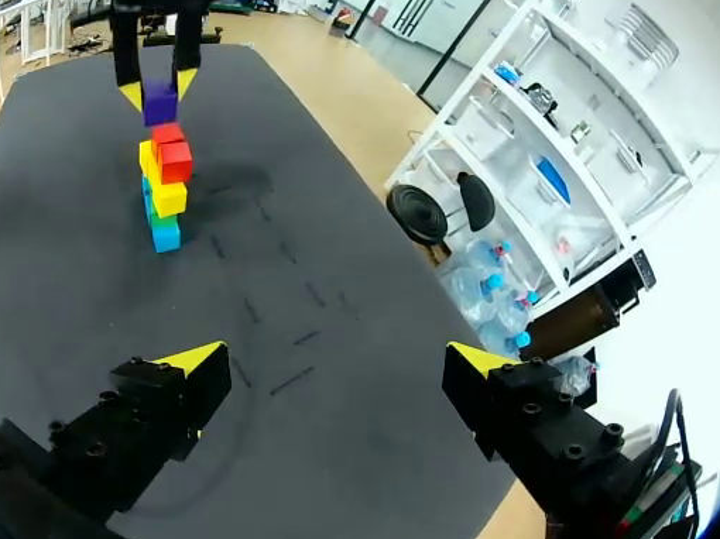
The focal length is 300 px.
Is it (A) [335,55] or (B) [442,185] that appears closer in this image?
(B) [442,185]

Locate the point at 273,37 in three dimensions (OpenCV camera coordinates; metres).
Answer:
(-0.851, -2.294, 2.209)

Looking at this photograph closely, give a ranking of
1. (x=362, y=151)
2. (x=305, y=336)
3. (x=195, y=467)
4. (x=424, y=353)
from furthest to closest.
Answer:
1. (x=362, y=151)
2. (x=424, y=353)
3. (x=305, y=336)
4. (x=195, y=467)

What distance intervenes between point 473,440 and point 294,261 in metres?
0.370

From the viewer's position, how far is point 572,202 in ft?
4.437

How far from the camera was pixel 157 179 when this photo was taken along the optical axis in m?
0.239

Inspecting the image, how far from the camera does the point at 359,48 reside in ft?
9.897

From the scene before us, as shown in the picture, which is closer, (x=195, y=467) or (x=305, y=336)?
(x=195, y=467)

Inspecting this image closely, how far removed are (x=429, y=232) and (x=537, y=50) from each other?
4.309 ft

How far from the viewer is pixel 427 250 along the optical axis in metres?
1.605

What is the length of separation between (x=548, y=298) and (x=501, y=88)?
106.1cm

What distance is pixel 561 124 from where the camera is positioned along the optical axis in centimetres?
122.0

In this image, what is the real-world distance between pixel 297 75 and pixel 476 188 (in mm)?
1797

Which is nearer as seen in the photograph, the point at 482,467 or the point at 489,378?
the point at 489,378

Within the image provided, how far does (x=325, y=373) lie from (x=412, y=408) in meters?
0.128

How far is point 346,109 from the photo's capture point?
206.1 cm

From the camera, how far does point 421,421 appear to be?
35.0 centimetres

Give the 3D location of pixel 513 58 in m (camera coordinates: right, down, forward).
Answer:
(0.905, -1.181, 1.225)

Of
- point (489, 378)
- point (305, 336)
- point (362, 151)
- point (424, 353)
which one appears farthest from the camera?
point (362, 151)

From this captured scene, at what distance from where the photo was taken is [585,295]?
122.4 cm

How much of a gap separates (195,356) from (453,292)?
1.132m

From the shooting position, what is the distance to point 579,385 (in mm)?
1265

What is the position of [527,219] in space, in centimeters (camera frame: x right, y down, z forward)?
(80.4, -22.3, 125.7)
